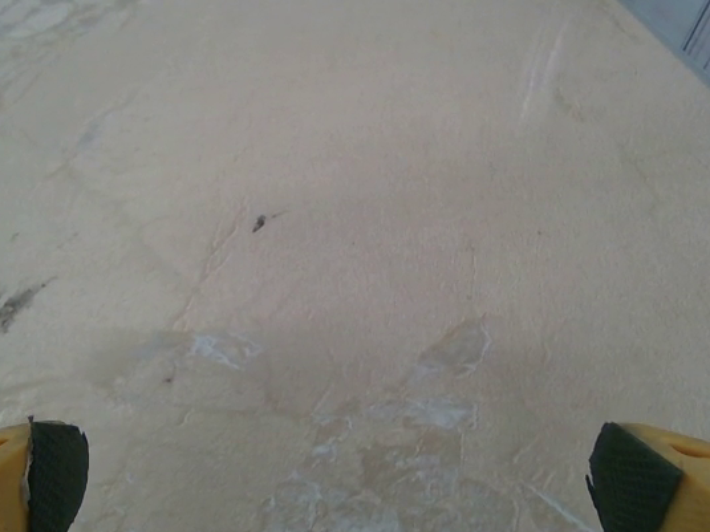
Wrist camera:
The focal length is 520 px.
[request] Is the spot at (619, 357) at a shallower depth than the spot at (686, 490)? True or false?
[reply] False.
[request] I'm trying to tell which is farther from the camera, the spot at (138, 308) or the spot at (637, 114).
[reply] The spot at (637, 114).
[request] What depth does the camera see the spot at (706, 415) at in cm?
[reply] 15.7 centimeters.
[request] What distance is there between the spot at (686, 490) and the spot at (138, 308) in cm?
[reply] 16.0 centimeters.
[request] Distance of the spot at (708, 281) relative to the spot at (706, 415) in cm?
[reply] 5.2 centimeters.
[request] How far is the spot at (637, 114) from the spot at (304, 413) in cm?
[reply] 20.2 centimeters.
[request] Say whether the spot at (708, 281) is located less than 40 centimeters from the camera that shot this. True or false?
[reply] True.
